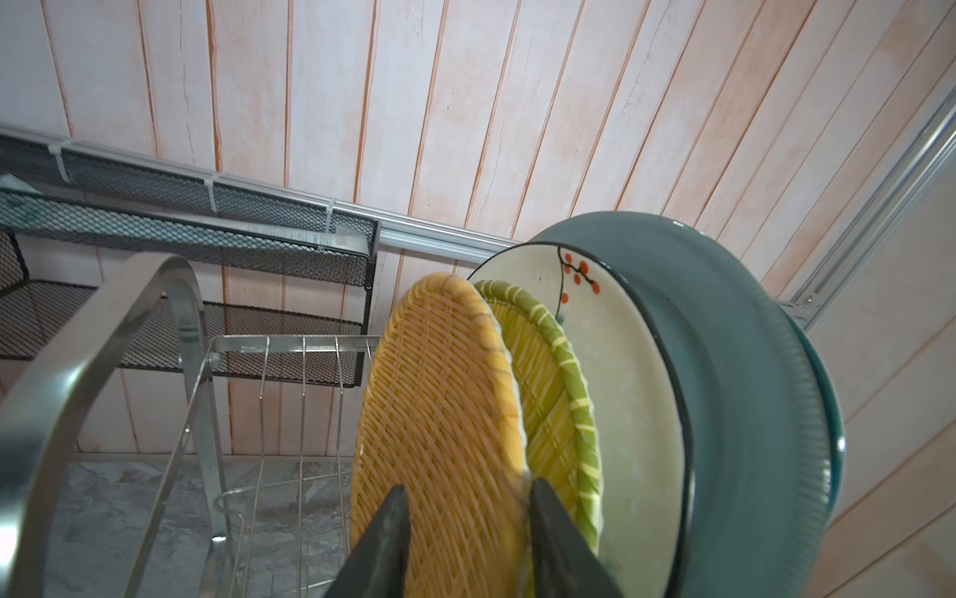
1. how much left or right till im lined up with the cream plate located at <620, 387>
Answer in centimetres. Answer in a sentence.
Compared with the fingertips, the cream plate located at <620, 387> sits off to the side by 6.2 centimeters right.
2. what's the side-to-side gap from the fingers to the orange woven plate located at <444, 414>
Answer in centimetres. Answer in a sentence.
In the left-right direction, the orange woven plate located at <444, 414> is displaced from the claw by 0.9 centimeters left.
3. Which is nearer the gripper: the green woven plate located at <559, 404>, or the teal plate located at <750, 387>? Answer in a sentence.
Between the teal plate located at <750, 387> and the green woven plate located at <559, 404>, the end-of-arm tool is nearest to the green woven plate.
4. Tell me how much farther the gripper must advance to line up with the cream plate located at <620, 387>. Answer in centimetres. Answer in a sentence.
The approach depth from the fingertips to the cream plate located at <620, 387> is about 4.3 centimeters.
5. Measure how far the cream plate located at <620, 387> sits above or below the gripper's centerline in the wrist view. Answer in centimetres. Answer in a sentence.
The gripper's vertical error to the cream plate located at <620, 387>, expressed in its own frame, is 0.2 centimeters up.
